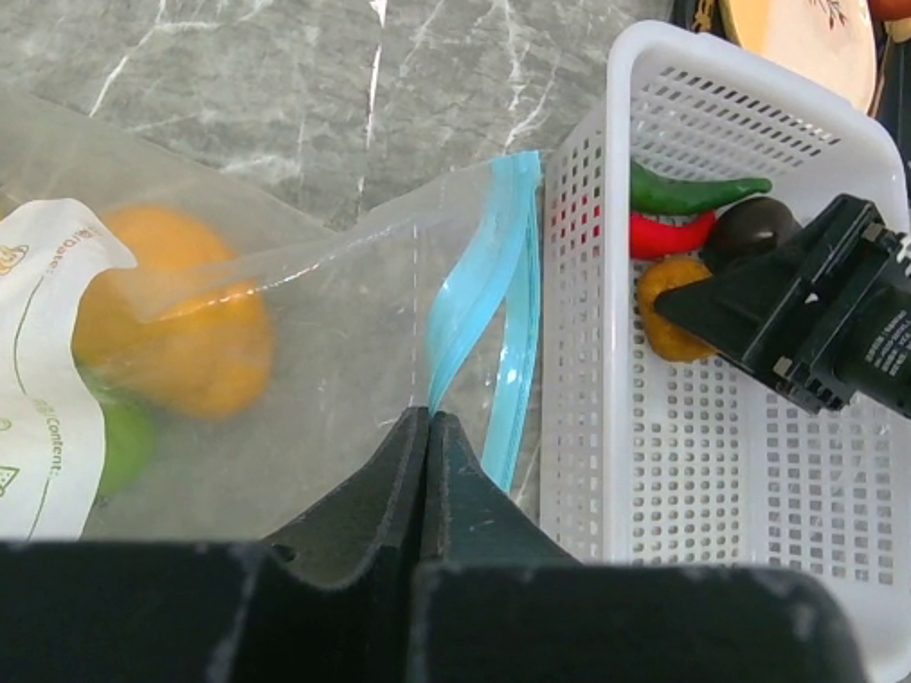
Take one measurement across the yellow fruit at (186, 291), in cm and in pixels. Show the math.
True size: about 8.4 cm
Opposite edges: (160, 402), (203, 223)
Size in pixels = sqrt((203 - 160)^2 + (402 - 223)^2) = 184 px
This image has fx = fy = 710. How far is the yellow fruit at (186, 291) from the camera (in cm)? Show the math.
Depth = focal length * true size / size in pixels = 710 * 8.4 / 184 = 32.4 cm
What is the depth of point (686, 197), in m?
0.462
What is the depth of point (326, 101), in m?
0.369
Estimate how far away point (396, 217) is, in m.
0.383
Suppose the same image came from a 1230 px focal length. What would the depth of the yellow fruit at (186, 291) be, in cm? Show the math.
Depth = focal length * true size / size in pixels = 1230 * 8.4 / 184 = 56.2 cm
